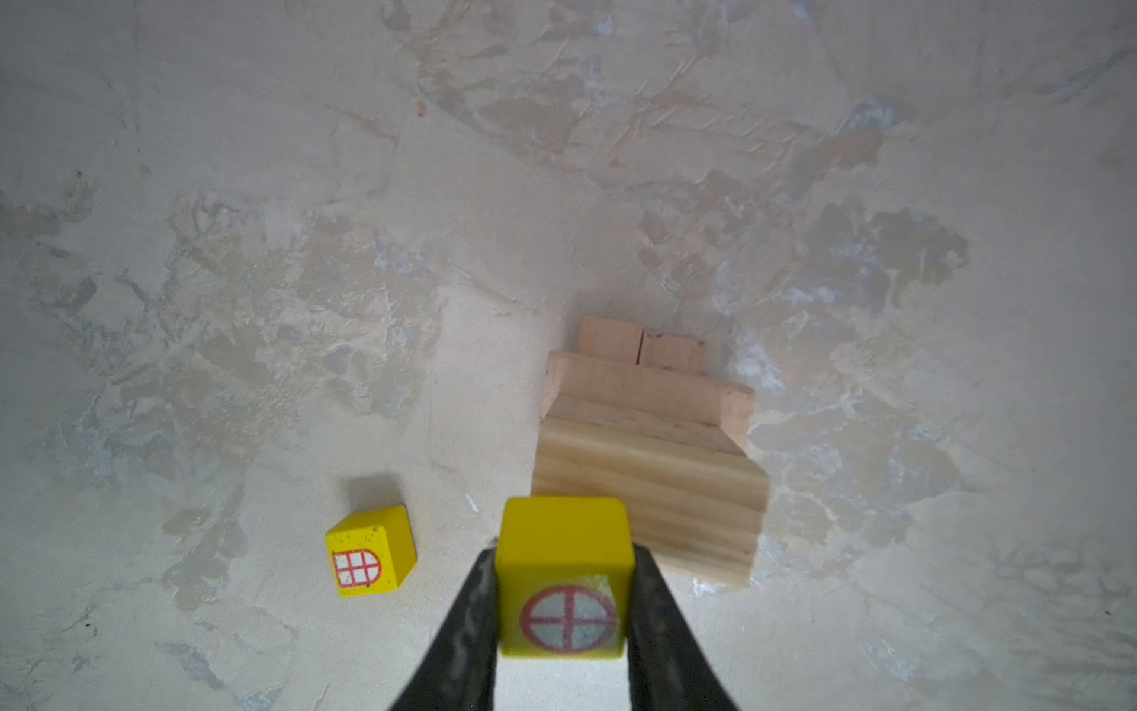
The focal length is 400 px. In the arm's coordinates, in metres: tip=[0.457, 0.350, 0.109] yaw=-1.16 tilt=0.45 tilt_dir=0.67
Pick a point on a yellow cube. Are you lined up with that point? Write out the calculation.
Yellow cube: pixel (566, 559)
Spot straight below the gripper: (557, 579)
Error right in the picture ≈ 0.003 m
Error up in the picture ≈ 0.010 m
Picture right, in the arm's axes = (cos(yaw), sin(yaw)) = (cos(-1.16), sin(-1.16)) = (0.399, -0.917)
Picture up, in the arm's axes = (-sin(yaw), cos(yaw)) = (0.917, 0.399)
Move = error right × picture right + error up × picture up = 0.003 × (0.399, -0.917) + 0.010 × (0.917, 0.399) = (0.010, 0.001) m
Goal = tip + move = (0.457, 0.350) + (0.010, 0.001) = (0.467, 0.351) m
Distance to move = √(0.010² + 0.001²) = 0.010 m
Lined up (within 0.02 m)? 0.010 < 0.02, so yes
